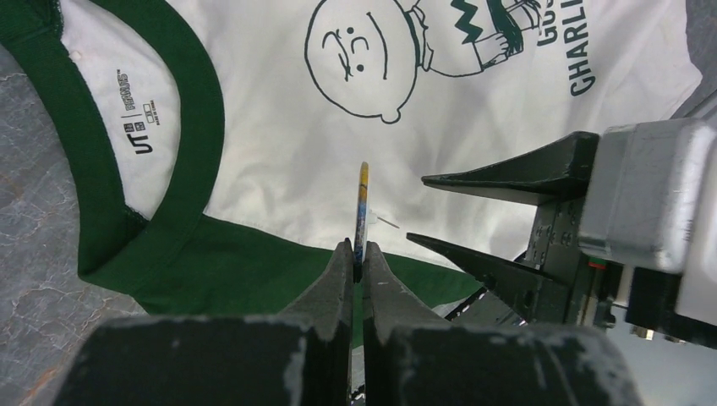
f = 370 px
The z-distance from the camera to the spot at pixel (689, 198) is 9 centimetres.
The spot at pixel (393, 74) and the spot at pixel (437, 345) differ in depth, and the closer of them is the spot at pixel (437, 345).
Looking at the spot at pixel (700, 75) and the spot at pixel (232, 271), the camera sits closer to the spot at pixel (232, 271).
